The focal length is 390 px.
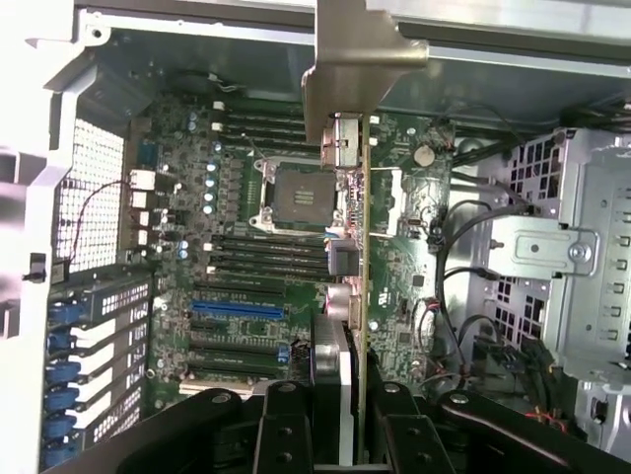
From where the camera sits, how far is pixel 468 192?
392mm

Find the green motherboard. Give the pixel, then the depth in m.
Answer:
[246, 247], 0.383 m

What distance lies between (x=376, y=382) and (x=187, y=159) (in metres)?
0.326

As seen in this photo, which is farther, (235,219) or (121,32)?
(235,219)

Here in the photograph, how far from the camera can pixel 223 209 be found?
0.383 m

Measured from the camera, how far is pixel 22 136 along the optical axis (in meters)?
0.396

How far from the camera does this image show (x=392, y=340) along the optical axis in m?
0.389

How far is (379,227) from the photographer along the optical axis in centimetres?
38.3

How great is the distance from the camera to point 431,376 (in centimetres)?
38.9

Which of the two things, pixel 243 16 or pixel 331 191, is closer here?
pixel 243 16

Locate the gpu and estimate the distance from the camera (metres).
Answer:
[350,258], 0.132 metres

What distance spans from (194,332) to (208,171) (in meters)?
0.161

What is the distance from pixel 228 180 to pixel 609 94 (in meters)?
0.317

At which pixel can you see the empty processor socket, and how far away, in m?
(301, 193), 0.380 m

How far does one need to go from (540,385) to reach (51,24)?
425mm

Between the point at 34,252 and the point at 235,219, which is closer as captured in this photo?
the point at 34,252

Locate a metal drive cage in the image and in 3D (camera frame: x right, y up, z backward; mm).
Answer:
[571, 258], at (203, -13, -305)

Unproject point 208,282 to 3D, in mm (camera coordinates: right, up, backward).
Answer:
(-105, -41, -385)

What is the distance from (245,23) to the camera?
231 millimetres

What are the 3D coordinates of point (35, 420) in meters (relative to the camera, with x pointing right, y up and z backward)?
(-0.174, -0.111, -0.239)

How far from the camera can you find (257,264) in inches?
15.12
